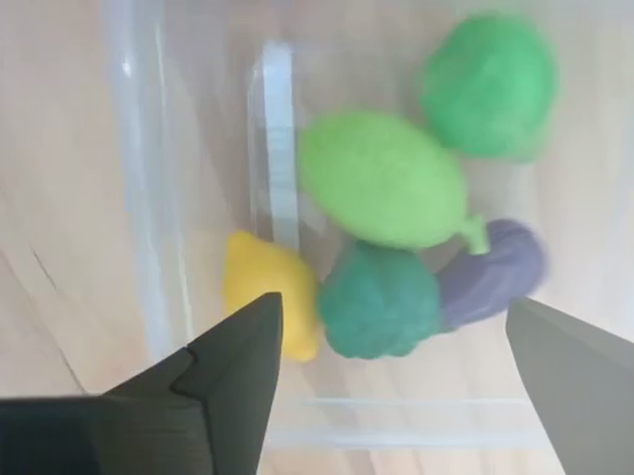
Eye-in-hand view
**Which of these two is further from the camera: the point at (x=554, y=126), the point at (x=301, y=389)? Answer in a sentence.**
Between the point at (x=301, y=389) and the point at (x=554, y=126), the one that lies farther from the camera is the point at (x=301, y=389).

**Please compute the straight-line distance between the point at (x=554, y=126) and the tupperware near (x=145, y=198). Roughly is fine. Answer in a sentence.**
The real-world distance between the point at (x=554, y=126) and the tupperware near (x=145, y=198) is approximately 194 millimetres.

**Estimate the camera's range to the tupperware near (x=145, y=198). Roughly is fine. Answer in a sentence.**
The z-distance from the camera to the tupperware near (x=145, y=198) is 210 millimetres.

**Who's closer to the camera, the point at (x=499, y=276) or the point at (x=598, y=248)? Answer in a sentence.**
Of the point at (x=598, y=248) and the point at (x=499, y=276), the one nearer the lens is the point at (x=499, y=276).

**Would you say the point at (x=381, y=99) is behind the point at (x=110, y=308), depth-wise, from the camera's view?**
no

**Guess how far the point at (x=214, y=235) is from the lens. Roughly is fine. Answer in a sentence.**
Seen from the camera, the point at (x=214, y=235) lies at a depth of 215 millimetres.

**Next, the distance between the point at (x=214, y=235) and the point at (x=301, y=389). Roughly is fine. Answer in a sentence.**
distance from the point at (x=214, y=235) to the point at (x=301, y=389) is roughly 99 millimetres

